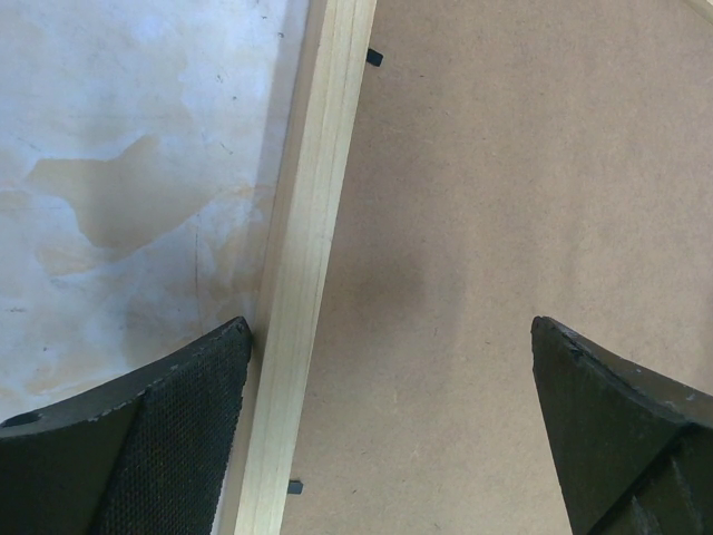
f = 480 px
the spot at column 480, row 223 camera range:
182 millimetres
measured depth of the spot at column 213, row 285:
148 millimetres
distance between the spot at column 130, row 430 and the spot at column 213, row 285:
69 millimetres
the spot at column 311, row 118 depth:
144 millimetres
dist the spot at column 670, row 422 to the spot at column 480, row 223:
118 millimetres
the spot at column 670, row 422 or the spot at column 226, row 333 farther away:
The spot at column 226, row 333
